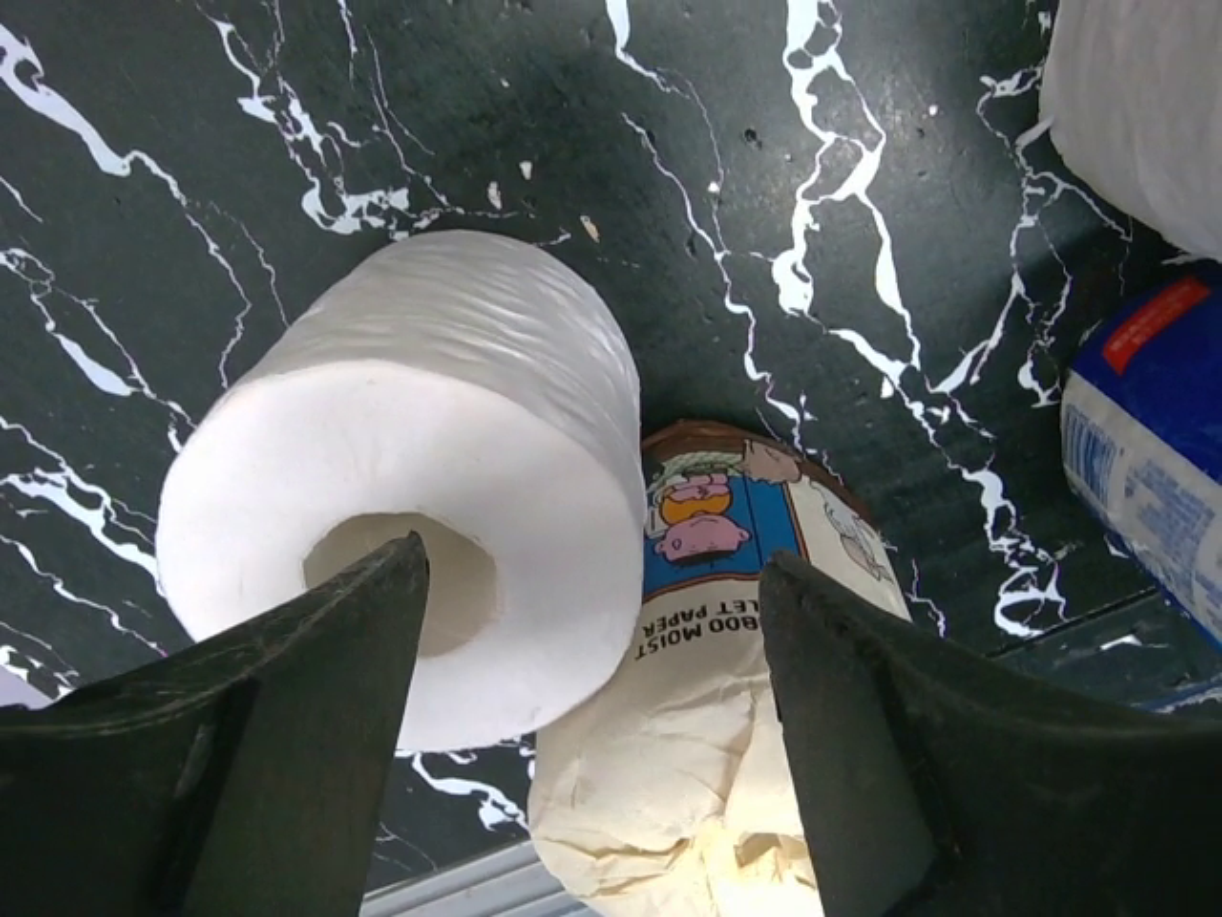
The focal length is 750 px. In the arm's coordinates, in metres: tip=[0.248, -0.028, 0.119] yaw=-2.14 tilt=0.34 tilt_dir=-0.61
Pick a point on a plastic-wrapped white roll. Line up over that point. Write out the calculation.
Plastic-wrapped white roll: pixel (1131, 96)
Going straight down, the gripper lands at: (587, 547)
Offset right in the image ≈ 0.123 m
Offset up in the image ≈ 0.079 m
Image right, in the arm's axes = (cos(yaw), sin(yaw)) = (cos(-2.14), sin(-2.14)) = (-0.539, -0.842)
Image up, in the arm's axes = (-sin(yaw), cos(yaw)) = (0.842, -0.539)
Move = offset right × image right + offset up × image up = 0.123 × (-0.539, -0.842) + 0.079 × (0.842, -0.539) = (0.000, -0.146) m
Goal = tip + move = (0.248, -0.028) + (0.000, -0.146) = (0.248, -0.174) m
Length of the move = √(0.000² + (-0.146)²) = 0.146 m
Lined up before the move (within 0.02 m)? 0.146 ≥ 0.02, so no
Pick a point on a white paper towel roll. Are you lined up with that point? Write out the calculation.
White paper towel roll: pixel (447, 400)
Going straight down, the gripper lands at: (587, 547)
Offset right in the image ≈ -0.025 m
Offset up in the image ≈ 0.034 m
Image right, in the arm's axes = (cos(yaw), sin(yaw)) = (cos(-2.14), sin(-2.14)) = (-0.539, -0.842)
Image up, in the arm's axes = (-sin(yaw), cos(yaw)) = (0.842, -0.539)
Move = offset right × image right + offset up × image up = -0.025 × (-0.539, -0.842) + 0.034 × (0.842, -0.539) = (0.042, 0.003) m
Goal = tip + move = (0.248, -0.028) + (0.042, 0.003) = (0.290, -0.025) m
Length of the move = √(0.042² + 0.003²) = 0.042 m
Lined up (within 0.02 m)? 0.042 ≥ 0.02, so no
